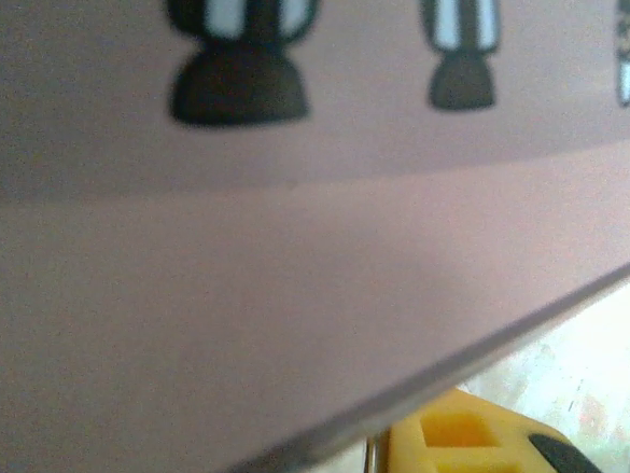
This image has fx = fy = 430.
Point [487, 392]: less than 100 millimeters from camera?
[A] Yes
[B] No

[B]

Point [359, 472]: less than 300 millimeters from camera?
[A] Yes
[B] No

[A]

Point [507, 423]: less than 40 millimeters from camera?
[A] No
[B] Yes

[A]

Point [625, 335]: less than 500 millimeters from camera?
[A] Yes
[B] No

[A]

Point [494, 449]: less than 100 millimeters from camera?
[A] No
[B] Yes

[B]

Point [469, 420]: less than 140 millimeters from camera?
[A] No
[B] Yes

[B]

